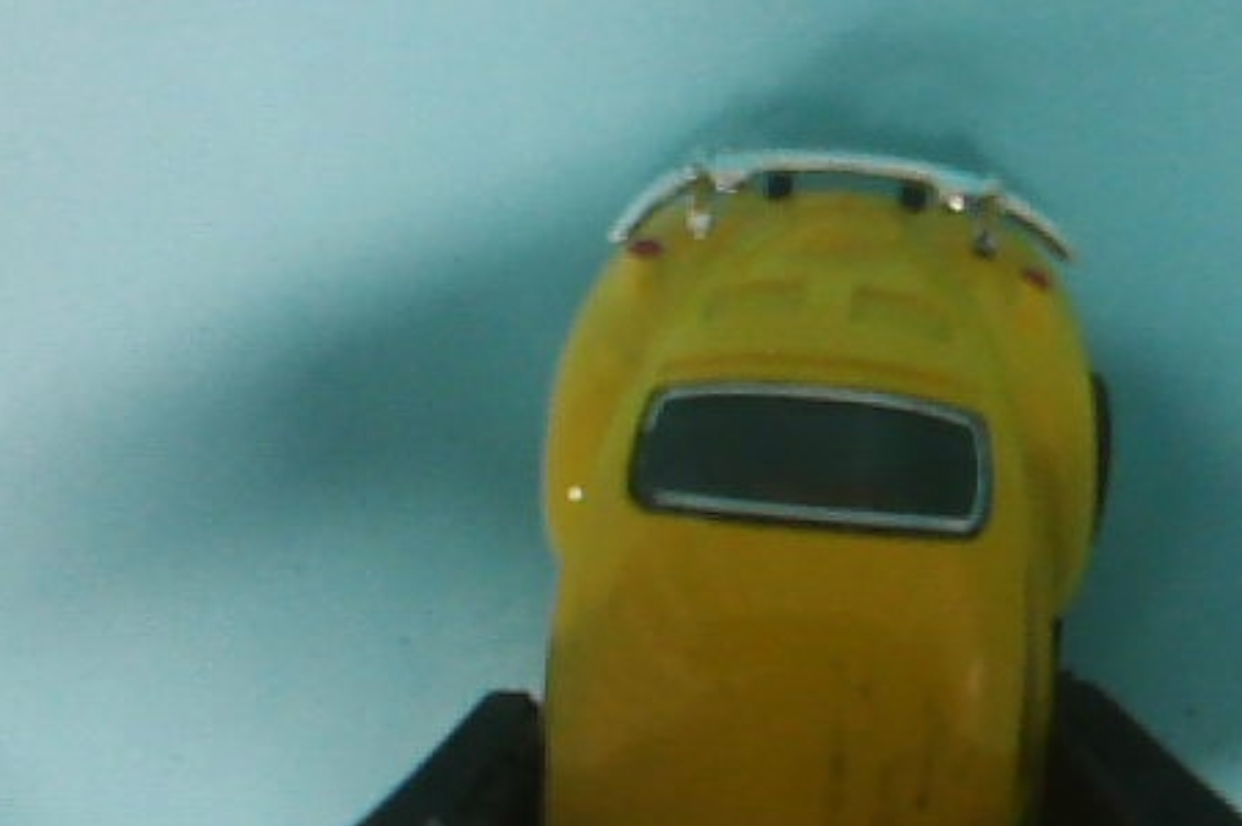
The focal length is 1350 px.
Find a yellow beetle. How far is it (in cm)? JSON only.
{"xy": [830, 430], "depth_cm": 9.9}
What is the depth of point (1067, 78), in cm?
12.5
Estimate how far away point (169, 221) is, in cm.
13.4
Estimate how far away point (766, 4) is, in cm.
12.5
